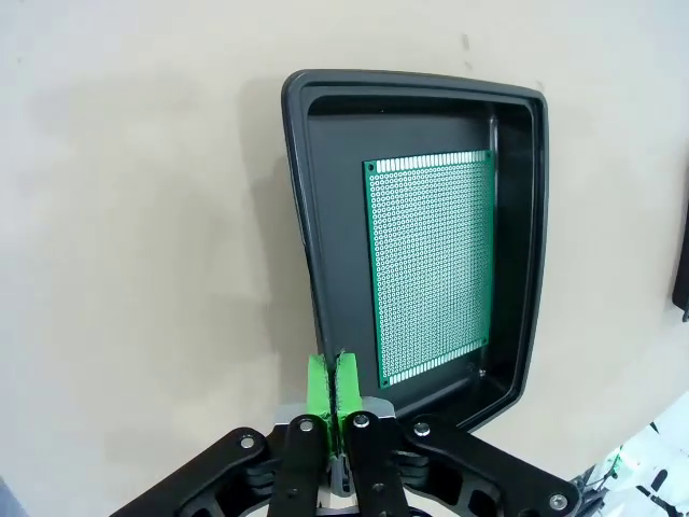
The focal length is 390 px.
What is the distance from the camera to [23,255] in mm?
136

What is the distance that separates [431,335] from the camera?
0.20 metres

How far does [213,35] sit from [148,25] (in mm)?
30

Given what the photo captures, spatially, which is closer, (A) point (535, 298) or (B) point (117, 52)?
(B) point (117, 52)

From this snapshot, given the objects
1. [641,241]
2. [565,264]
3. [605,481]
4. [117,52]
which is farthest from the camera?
[605,481]

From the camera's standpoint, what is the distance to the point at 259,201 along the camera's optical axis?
0.547 feet

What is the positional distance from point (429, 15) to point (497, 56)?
47 mm

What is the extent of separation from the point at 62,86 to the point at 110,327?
0.11m

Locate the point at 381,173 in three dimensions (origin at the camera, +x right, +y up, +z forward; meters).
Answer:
(0.016, 0.038, 0.162)

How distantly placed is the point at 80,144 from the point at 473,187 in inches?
7.22

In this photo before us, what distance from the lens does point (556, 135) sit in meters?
0.21

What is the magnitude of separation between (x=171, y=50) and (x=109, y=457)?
21.4 centimetres

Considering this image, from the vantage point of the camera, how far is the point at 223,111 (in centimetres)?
15.1

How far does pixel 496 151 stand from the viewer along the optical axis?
184 millimetres

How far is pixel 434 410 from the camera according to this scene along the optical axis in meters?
0.21

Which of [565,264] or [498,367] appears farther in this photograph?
[565,264]

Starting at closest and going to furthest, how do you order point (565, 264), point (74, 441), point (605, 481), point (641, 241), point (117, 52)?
1. point (117, 52)
2. point (74, 441)
3. point (565, 264)
4. point (641, 241)
5. point (605, 481)

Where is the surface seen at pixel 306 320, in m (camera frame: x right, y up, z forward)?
(-0.018, -0.028, 0.190)

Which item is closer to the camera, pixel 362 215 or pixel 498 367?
pixel 362 215

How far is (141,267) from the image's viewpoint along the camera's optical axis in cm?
15.7

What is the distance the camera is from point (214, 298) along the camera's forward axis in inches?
6.78

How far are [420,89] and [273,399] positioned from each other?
16.5 cm

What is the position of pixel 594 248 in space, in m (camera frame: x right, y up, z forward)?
(0.187, 0.012, 0.248)
